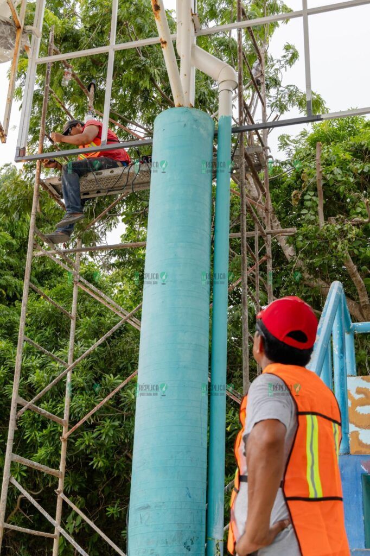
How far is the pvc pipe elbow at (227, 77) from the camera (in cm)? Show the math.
Edge pixels: (227, 64), (227, 90)
Real size ~ 20.2 cm
Size in the image = 90 - 64 = 26 px
Focal length ~ 670 px
Depth = focal length * real size / size in the image = 670 * 20.2 / 26 = 520.5 cm
